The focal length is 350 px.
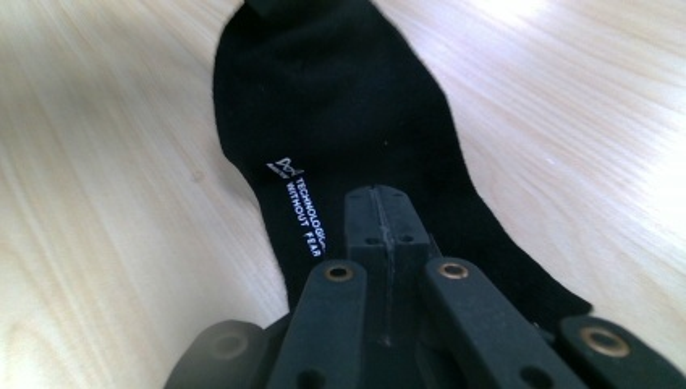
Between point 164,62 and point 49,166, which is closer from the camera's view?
point 49,166

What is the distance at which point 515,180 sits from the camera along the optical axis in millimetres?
155

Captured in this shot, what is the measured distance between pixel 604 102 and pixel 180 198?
0.702 feet

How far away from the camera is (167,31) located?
0.223 metres

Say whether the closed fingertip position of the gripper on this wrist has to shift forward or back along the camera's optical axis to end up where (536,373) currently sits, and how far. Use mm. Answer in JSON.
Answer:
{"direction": "back", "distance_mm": 66}

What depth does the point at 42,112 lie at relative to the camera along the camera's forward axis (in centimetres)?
18.5

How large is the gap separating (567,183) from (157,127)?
0.196 meters

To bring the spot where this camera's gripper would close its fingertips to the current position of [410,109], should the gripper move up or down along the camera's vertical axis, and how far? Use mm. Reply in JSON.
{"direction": "up", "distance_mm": 43}

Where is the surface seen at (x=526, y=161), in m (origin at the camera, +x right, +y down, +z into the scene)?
(0.085, -0.015, 0.161)

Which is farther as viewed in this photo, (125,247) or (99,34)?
(99,34)

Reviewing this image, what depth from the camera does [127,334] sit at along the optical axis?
0.403 ft

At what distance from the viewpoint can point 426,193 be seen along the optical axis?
139 millimetres

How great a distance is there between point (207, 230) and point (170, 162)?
0.144 ft

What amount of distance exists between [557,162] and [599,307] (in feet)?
0.215

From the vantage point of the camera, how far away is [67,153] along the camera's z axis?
170 mm

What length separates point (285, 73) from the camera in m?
0.155

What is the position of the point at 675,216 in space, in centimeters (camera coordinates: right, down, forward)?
(13.7, 0.9, 14.4)

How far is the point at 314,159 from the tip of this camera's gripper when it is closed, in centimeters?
3.6

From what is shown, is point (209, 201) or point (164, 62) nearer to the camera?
point (209, 201)

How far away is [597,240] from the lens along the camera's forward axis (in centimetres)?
13.9

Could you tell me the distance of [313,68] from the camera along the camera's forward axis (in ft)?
0.511

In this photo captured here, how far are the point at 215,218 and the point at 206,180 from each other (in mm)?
21

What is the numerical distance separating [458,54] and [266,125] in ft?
0.424

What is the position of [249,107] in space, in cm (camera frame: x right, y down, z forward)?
(-3.8, -3.6, 14.5)

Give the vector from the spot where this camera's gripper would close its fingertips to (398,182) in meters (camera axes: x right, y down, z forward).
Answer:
(0.013, -0.011, 0.024)

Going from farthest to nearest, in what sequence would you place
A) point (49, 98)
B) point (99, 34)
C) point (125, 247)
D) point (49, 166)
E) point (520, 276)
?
point (99, 34)
point (49, 98)
point (49, 166)
point (125, 247)
point (520, 276)

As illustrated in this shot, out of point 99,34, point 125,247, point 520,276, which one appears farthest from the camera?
point 99,34
